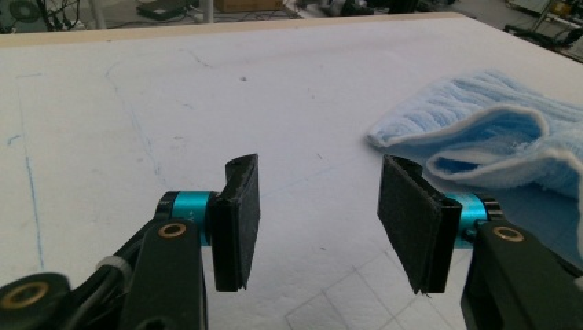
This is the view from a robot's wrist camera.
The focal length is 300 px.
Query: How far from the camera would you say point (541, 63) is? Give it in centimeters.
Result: About 41.9 cm.
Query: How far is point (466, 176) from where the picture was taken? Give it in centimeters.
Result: About 18.7 cm.
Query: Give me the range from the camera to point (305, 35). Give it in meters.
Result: About 0.343 m.
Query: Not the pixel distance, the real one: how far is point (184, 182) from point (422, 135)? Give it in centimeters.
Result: About 15.4 cm.
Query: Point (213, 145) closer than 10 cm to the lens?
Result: No.
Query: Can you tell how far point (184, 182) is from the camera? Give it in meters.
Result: About 0.158 m.
